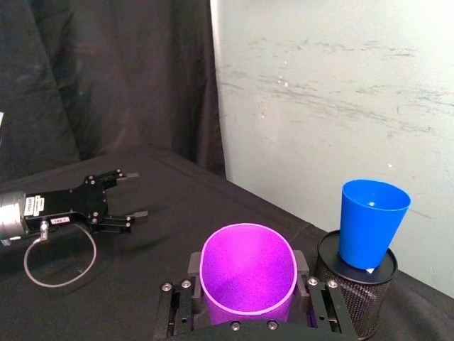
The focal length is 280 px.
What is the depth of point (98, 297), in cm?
38.2
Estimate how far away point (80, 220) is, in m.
0.382
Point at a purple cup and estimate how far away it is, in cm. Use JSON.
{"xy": [248, 263], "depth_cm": 17.0}
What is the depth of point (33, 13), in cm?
62.3
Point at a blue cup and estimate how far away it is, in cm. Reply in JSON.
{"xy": [374, 219], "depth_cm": 26.1}
